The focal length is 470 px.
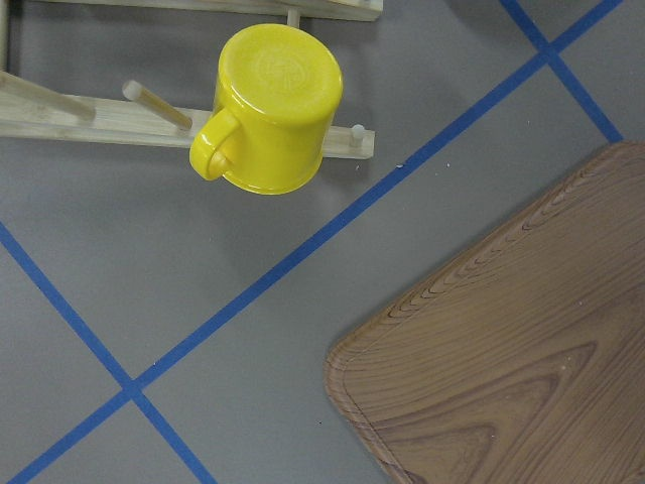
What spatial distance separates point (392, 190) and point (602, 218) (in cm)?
14.9

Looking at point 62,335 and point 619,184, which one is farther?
point 62,335

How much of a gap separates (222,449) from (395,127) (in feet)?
0.902

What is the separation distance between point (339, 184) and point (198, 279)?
0.128 m

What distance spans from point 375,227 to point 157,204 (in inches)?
6.42

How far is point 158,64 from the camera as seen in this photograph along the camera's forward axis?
343mm

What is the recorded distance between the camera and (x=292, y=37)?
248mm

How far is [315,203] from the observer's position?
13.69 inches

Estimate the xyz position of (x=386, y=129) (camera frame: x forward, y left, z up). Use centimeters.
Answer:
(34.5, -4.7, 8.4)

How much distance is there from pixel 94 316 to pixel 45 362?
52 mm

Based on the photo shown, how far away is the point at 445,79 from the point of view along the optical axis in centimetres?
34.3

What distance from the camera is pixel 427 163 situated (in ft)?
1.135

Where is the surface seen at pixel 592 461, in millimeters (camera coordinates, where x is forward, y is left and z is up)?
(344, -199, -161)

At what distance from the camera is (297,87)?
24.0 centimetres

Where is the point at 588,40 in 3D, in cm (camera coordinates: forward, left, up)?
(34.1, -19.4, 14.9)

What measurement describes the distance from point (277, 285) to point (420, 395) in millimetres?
132

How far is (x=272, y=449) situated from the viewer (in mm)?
355

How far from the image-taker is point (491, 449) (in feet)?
1.128

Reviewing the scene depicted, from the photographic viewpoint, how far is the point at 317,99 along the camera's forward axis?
9.46 inches
